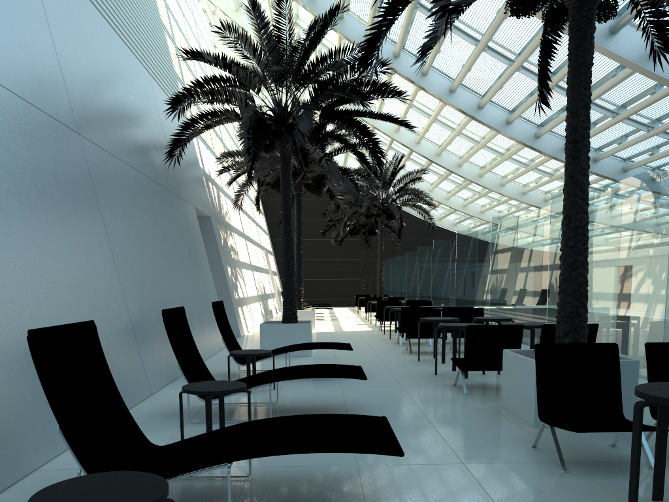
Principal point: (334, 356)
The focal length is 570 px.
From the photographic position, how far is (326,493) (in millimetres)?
3790

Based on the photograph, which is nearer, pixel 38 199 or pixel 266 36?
pixel 38 199

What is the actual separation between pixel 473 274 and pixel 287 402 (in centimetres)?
844

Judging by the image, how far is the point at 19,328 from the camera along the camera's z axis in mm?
4548

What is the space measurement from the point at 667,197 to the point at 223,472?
5.48 meters

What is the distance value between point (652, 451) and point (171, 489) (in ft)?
12.5

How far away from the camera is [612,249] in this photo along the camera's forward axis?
7337 millimetres

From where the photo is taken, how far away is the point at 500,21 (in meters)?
12.2

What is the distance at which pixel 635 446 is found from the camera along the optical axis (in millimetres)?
3180

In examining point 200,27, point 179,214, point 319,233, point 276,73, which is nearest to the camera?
point 276,73

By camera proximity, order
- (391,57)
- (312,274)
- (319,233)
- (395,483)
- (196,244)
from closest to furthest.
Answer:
(395,483)
(196,244)
(391,57)
(319,233)
(312,274)

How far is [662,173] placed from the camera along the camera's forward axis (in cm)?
626

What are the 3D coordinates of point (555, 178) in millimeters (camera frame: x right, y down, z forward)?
(7715, -6216, 19870)

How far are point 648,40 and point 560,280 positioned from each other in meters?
3.77

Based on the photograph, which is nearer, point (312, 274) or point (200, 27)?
point (200, 27)

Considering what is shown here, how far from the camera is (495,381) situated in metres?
8.11

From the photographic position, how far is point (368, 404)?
6.59m

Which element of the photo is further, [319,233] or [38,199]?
[319,233]

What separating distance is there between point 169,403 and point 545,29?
21.3 feet

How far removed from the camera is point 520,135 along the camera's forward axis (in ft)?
55.5

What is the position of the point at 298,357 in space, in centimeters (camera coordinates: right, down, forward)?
(-70, 2, 1093)

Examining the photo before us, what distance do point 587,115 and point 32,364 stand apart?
5.62m

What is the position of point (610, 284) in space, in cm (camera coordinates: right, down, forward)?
(358, -94, 740)
